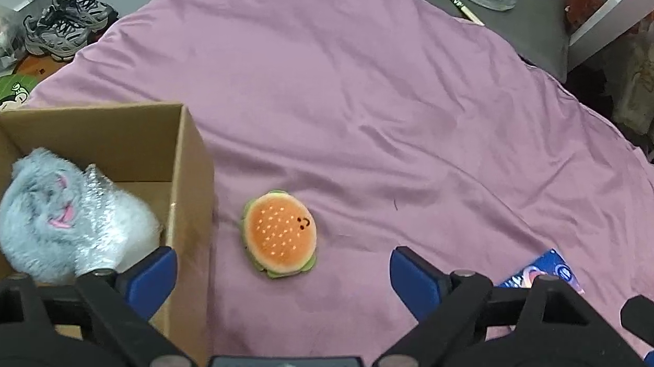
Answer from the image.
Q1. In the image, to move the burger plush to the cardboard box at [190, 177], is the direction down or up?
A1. up

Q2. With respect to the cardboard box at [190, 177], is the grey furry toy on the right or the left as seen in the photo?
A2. left

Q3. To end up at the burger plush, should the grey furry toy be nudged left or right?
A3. right

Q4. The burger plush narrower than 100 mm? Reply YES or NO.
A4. YES

